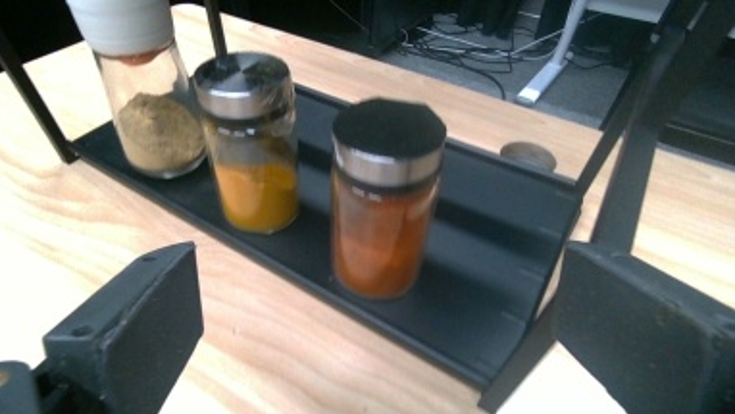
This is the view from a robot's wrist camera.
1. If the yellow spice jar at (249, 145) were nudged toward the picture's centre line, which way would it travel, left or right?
right
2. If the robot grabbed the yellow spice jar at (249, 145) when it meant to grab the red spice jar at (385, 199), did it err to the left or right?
left
